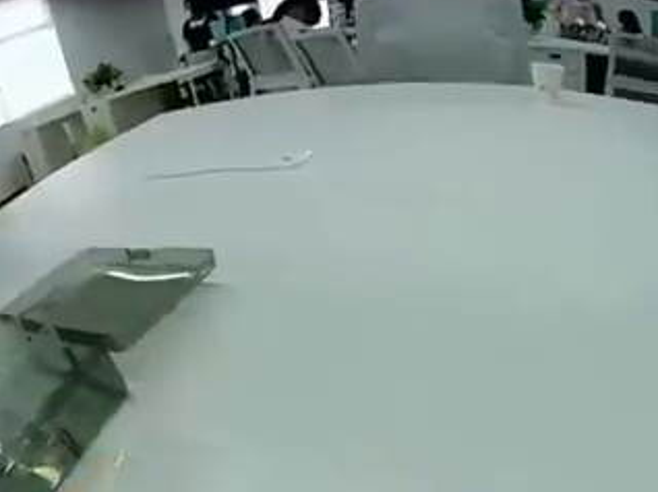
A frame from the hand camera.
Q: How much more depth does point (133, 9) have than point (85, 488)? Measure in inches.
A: About 200.5 inches.
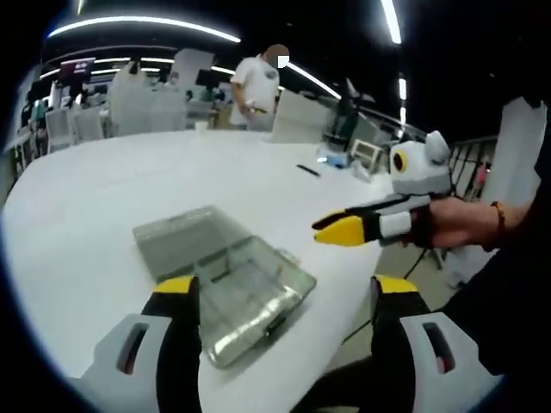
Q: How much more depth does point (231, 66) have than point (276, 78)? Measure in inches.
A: About 93.0 inches.
